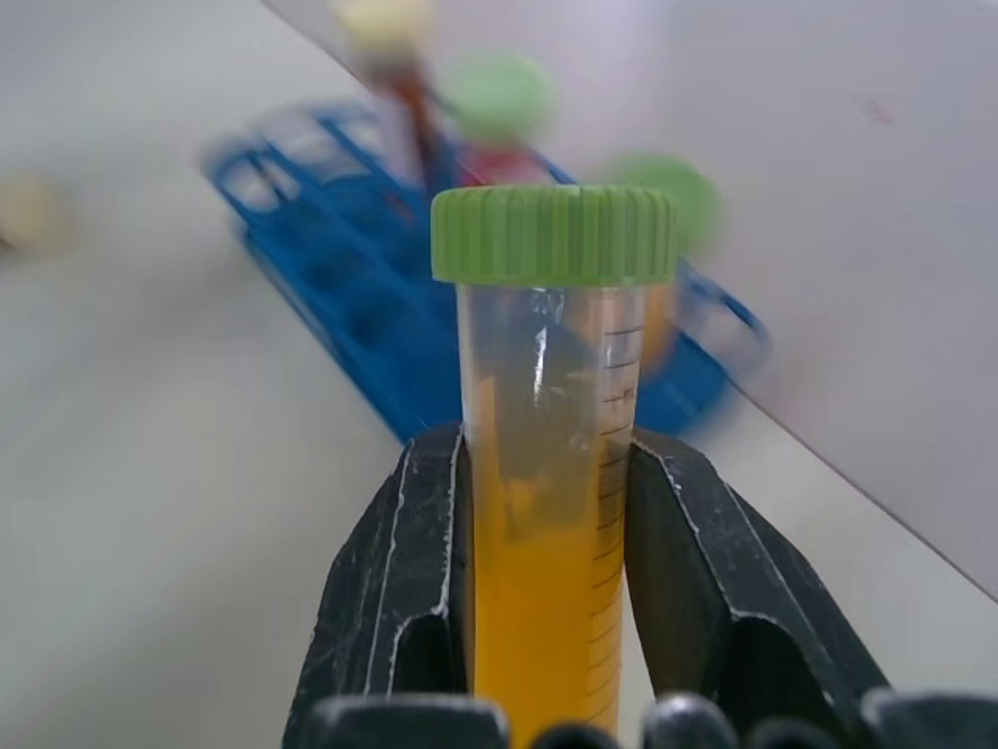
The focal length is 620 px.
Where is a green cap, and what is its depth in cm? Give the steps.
Pixel: (538, 234)
Edges: (432, 236), (675, 236)
Size in pixels = 675 - 432 = 243 px
Actual size ≈ 3.2 cm
Depth = focal length · actual size / size in pixels = 620 · 3.2 / 243 = 8.2 cm
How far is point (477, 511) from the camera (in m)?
0.090
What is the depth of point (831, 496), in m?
0.247
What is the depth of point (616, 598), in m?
0.096
